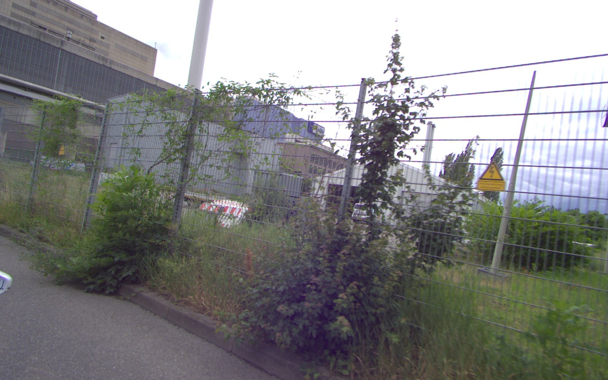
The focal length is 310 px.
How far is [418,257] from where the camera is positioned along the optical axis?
3.10 m

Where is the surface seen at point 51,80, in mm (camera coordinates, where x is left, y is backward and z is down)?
(60508, -74516, -27083)

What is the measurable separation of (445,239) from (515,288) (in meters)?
4.94

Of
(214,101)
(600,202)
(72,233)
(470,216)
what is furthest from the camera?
(72,233)

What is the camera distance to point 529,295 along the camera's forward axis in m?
6.10

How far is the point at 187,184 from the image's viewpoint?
13.7 ft

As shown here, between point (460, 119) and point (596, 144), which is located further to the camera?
point (460, 119)

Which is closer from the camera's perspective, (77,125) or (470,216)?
(470,216)

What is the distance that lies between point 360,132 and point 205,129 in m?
2.23

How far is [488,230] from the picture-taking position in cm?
1132

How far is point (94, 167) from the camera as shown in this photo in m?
5.68

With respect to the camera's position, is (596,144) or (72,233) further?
(72,233)

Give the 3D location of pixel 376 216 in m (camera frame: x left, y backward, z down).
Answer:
(-0.73, -3.20, 0.17)

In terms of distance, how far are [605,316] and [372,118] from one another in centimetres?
533

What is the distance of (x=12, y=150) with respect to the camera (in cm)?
768

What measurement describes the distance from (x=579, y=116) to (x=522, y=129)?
14.9 inches

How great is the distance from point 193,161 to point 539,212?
40.5ft

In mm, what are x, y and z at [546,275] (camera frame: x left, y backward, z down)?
(-7817, -10135, 2398)

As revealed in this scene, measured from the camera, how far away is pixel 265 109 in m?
3.98

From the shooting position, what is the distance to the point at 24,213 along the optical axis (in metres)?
6.20

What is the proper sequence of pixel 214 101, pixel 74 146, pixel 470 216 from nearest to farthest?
pixel 470 216
pixel 214 101
pixel 74 146

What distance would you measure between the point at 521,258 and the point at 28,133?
14.8 m

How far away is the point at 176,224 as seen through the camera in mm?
4383
